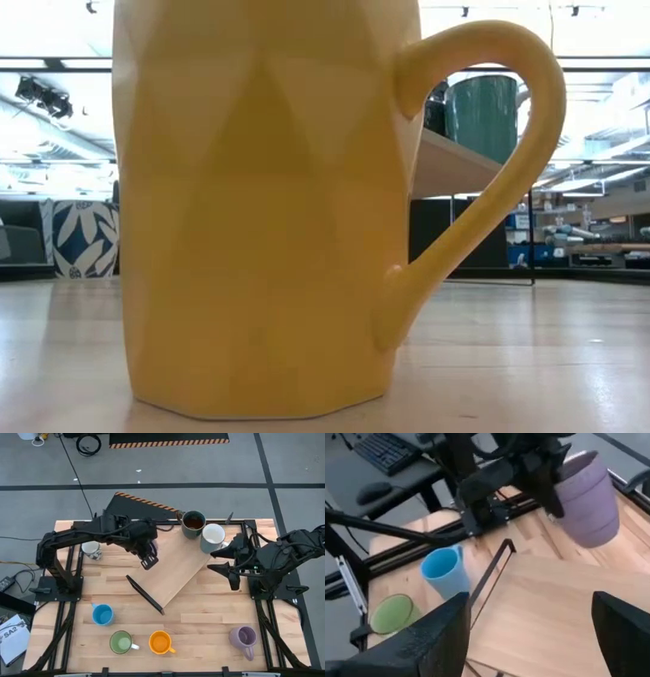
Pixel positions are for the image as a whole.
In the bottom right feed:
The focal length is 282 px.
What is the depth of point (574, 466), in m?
0.346
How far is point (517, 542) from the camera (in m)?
0.728
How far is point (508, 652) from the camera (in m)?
0.380
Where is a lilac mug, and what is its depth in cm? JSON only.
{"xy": [585, 499], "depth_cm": 32.8}
